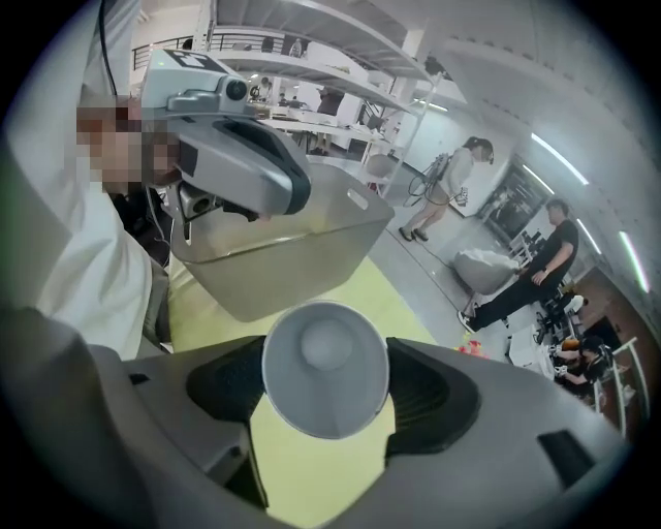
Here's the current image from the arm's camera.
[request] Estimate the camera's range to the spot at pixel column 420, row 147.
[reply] 4.26 meters
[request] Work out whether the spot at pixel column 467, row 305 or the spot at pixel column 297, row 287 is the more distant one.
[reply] the spot at pixel column 467, row 305
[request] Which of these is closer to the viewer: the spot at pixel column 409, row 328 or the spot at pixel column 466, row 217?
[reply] the spot at pixel column 409, row 328
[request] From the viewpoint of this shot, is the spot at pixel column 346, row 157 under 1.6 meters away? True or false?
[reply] false
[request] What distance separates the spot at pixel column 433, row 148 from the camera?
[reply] 3.94 meters
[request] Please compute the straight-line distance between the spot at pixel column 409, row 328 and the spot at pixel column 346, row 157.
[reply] 4.37 meters
